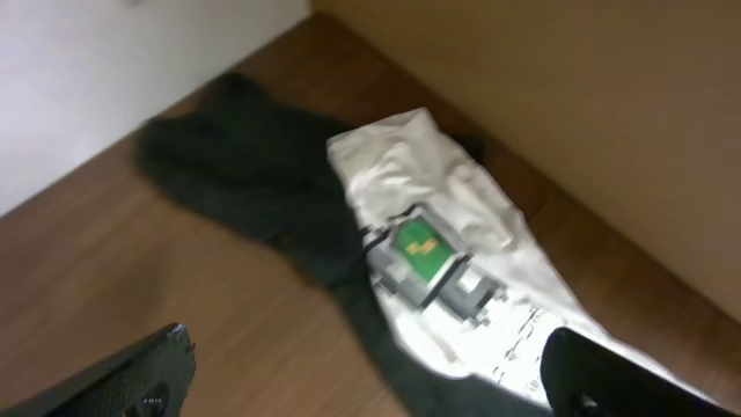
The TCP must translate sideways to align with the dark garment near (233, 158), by 15.4 centimetres to the left.
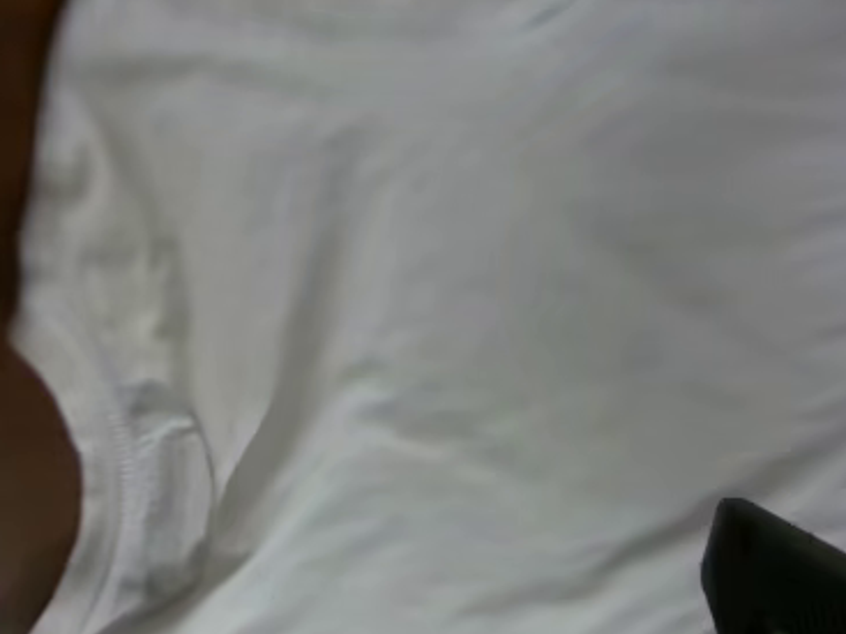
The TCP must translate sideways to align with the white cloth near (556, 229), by 8.7 centimetres to the right.
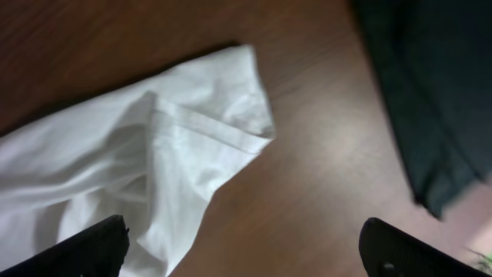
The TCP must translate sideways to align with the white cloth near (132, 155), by 10.2 centimetres to the left.
